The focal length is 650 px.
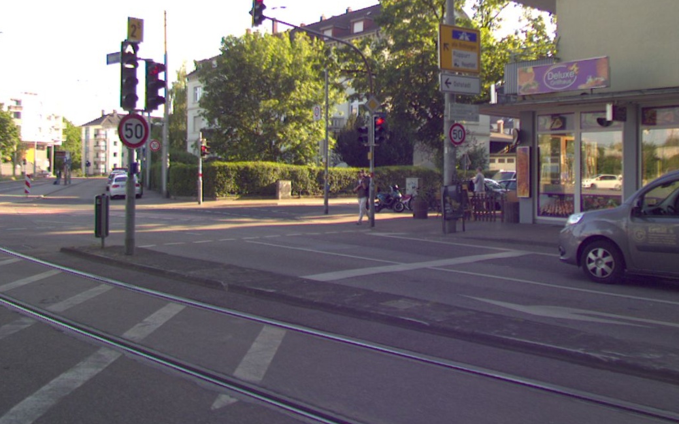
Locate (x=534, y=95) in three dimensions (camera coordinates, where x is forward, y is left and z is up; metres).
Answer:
(17.93, -5.47, 3.19)

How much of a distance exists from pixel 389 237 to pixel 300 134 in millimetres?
23470

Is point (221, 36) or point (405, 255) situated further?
point (221, 36)

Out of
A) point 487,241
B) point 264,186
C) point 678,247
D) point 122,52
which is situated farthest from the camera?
point 264,186

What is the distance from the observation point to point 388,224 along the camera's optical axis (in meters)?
20.1

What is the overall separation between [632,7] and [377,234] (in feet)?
27.8

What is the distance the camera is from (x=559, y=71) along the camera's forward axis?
52.1 feet

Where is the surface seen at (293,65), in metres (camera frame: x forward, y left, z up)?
(39.86, 2.81, 8.87)

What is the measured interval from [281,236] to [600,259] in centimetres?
825

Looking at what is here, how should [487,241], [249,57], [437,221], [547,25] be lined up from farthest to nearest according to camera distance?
[249,57] > [547,25] > [437,221] > [487,241]

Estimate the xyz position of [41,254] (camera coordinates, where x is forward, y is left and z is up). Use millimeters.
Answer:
(11774, 5246, -707)

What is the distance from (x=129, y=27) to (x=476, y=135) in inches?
2069

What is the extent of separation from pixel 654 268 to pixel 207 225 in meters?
13.1

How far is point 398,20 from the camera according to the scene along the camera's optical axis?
24.1 metres

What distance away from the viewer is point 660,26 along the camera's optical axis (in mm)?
15233

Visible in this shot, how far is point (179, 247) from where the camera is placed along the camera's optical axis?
13.0 m

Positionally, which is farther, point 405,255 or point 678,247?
point 405,255

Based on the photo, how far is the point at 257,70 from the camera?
38.8 m

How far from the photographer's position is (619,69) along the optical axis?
16.0 metres

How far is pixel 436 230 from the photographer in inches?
717

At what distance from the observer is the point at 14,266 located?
10337 mm

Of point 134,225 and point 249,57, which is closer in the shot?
point 134,225

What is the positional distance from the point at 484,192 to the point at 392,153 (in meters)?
25.0
